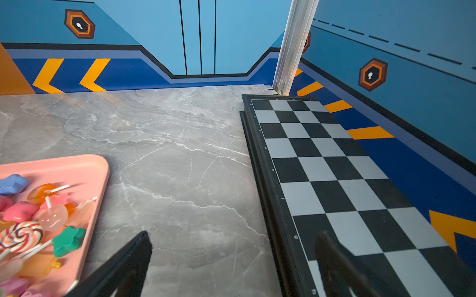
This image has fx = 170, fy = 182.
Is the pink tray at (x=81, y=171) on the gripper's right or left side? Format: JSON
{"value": "left"}
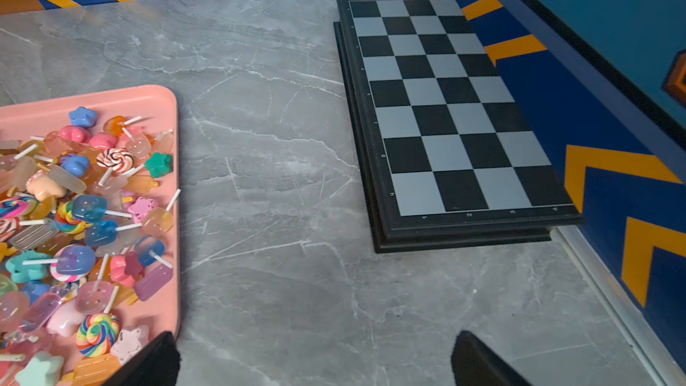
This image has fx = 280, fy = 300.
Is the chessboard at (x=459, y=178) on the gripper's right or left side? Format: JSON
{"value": "right"}
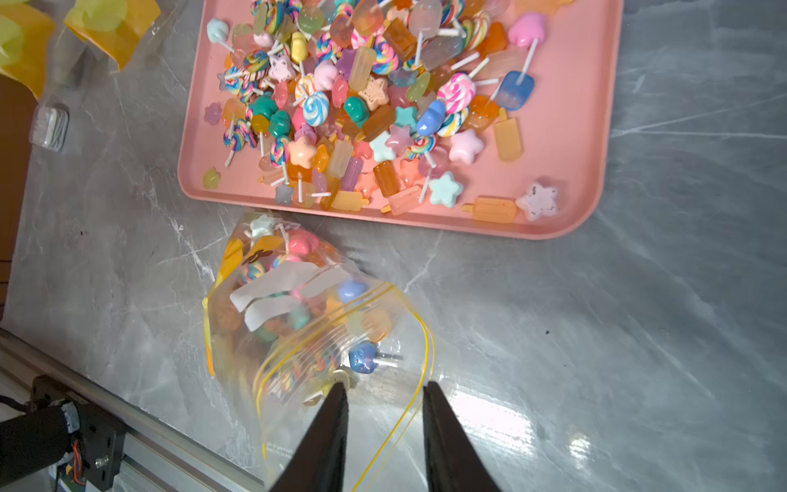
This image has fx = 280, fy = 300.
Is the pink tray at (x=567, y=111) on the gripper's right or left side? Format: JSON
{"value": "right"}
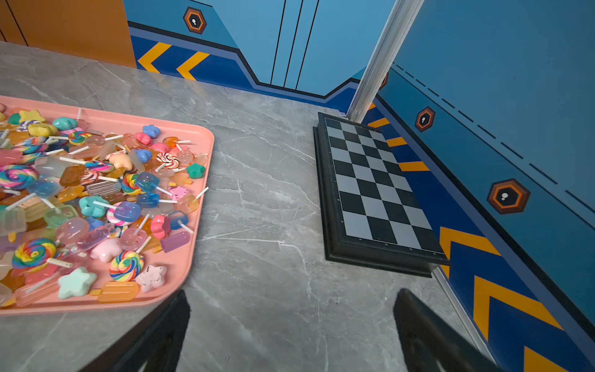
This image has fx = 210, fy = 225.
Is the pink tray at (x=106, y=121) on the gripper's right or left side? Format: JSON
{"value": "left"}
